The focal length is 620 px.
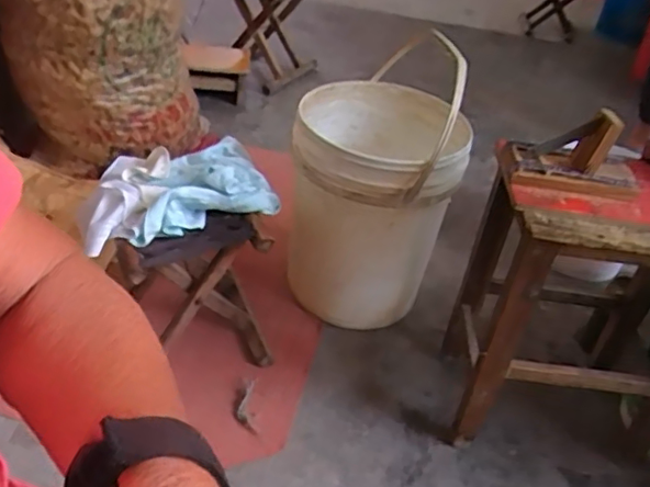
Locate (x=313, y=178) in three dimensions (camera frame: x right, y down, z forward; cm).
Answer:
(-1.9, -10.8, 101.6)

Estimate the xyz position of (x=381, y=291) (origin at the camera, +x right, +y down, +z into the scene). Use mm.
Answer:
(103, 87, 1125)

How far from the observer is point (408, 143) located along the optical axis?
1256 mm

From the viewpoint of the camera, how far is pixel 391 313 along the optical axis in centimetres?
117.8

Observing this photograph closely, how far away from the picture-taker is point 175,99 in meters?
1.46

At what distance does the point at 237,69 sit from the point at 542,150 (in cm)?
140.9

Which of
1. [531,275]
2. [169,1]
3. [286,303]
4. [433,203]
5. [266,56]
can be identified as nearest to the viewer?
[531,275]

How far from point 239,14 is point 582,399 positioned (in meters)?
1.79

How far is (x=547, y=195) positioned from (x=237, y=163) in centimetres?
49.4

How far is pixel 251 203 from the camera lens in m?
0.97

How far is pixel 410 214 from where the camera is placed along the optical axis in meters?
1.02

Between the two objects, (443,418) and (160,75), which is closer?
(443,418)

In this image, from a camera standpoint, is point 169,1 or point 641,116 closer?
point 169,1

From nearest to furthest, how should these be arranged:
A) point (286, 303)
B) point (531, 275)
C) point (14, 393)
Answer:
point (14, 393), point (531, 275), point (286, 303)

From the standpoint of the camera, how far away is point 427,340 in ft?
3.89

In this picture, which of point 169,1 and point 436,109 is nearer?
point 436,109

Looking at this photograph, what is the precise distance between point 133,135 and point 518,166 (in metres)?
0.95

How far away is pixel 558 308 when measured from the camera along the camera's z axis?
126.3 cm

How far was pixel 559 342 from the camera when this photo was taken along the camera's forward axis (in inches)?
49.41

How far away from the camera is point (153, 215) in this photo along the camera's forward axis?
0.91 m

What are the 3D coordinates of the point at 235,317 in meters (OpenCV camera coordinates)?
(-0.159, 0.132, 1.093)

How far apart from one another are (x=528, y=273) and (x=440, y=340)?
1.406ft

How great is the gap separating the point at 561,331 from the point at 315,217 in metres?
0.59
